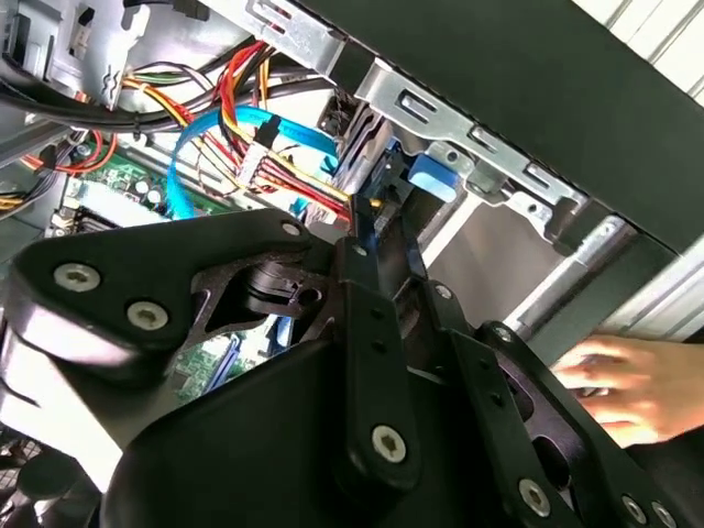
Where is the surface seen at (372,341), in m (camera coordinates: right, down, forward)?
(0.004, 0.015, 0.084)

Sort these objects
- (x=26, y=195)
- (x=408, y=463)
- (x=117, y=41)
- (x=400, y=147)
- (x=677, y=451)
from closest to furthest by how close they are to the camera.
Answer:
(x=408, y=463), (x=400, y=147), (x=117, y=41), (x=26, y=195), (x=677, y=451)

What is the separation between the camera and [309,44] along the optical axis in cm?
11.7

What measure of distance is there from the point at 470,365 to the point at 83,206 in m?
0.308

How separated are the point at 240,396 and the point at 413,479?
0.029m

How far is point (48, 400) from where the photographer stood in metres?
0.069

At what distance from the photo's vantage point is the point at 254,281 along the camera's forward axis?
10.4 centimetres

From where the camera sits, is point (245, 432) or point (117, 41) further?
point (117, 41)

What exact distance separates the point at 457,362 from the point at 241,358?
1.062 feet

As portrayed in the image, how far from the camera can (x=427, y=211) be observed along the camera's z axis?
161mm

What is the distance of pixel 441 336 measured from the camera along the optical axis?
102 mm

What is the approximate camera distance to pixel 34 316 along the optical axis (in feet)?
0.205

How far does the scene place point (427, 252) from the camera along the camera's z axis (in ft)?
0.556

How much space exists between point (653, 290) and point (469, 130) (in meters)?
0.332

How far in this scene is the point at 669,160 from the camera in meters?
0.129

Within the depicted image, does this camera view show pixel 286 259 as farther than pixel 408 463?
Yes

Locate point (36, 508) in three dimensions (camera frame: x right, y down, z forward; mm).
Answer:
(-223, 176, 307)

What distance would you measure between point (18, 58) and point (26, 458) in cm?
28.7

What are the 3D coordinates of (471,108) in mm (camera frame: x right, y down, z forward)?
(34, -43, 121)

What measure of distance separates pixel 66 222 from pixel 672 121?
1.100 ft

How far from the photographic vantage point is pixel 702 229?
0.141 m

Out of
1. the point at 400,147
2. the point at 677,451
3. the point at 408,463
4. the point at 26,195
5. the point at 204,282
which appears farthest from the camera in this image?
the point at 677,451

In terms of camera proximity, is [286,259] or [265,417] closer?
[265,417]
